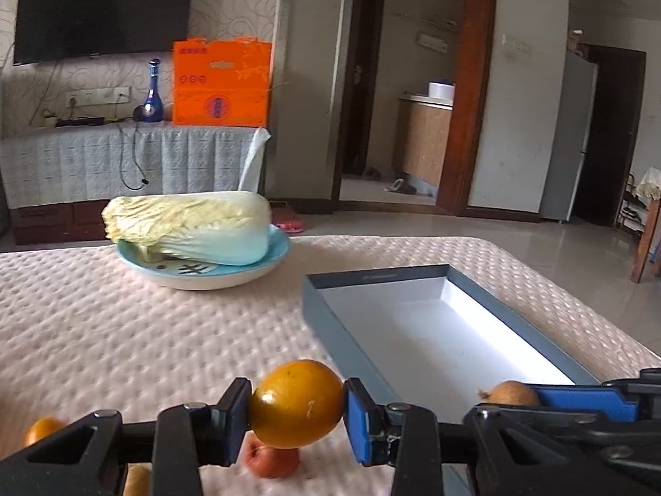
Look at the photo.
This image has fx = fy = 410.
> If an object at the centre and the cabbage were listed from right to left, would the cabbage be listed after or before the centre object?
after
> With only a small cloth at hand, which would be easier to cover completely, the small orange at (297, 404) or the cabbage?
the small orange
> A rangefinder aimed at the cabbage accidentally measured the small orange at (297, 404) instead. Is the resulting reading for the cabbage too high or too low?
too low
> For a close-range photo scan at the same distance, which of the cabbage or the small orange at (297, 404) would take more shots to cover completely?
the cabbage
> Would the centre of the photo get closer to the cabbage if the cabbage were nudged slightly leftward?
no
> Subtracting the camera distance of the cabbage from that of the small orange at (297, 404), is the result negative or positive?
negative
